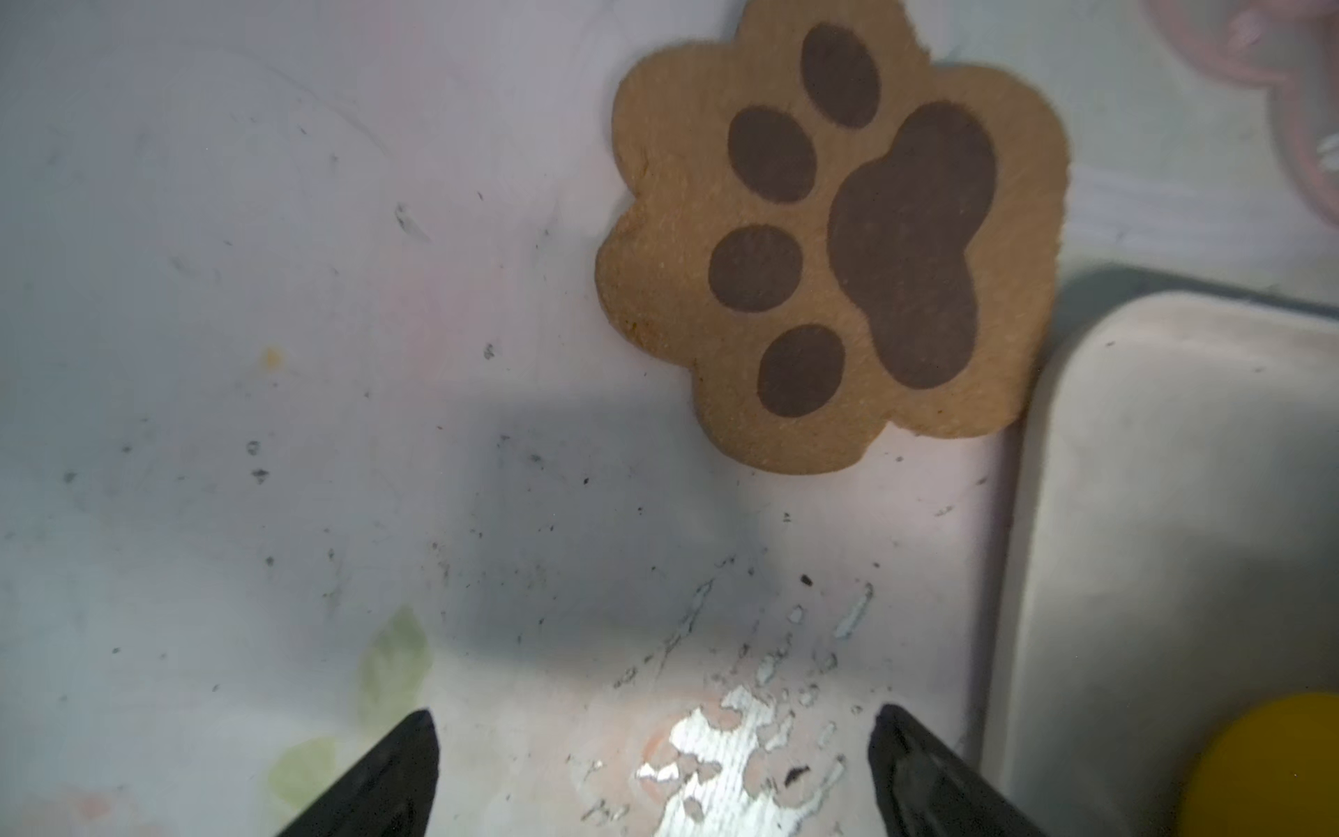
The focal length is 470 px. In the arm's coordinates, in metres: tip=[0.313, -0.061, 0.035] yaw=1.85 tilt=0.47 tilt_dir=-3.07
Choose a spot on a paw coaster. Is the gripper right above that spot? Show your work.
Paw coaster: at (835, 238)
Going straight down, the gripper lands at: (637, 660)
Error right in the picture ≈ 0.051 m
Error up in the picture ≈ 0.103 m
Picture right, in the arm's axes = (cos(yaw), sin(yaw)) = (cos(1.85), sin(1.85)) = (-0.276, 0.961)
Picture up, in the arm's axes = (-sin(yaw), cos(yaw)) = (-0.961, -0.276)
Move = error right × picture right + error up × picture up = 0.051 × (-0.276, 0.961) + 0.103 × (-0.961, -0.276) = (-0.113, 0.021) m
Goal = tip + move = (0.313, -0.061) + (-0.113, 0.021) = (0.200, -0.040) m
Distance to move = √((-0.113)² + 0.021²) = 0.115 m
Lined up (within 0.02 m)? 0.115 ≥ 0.02, so no
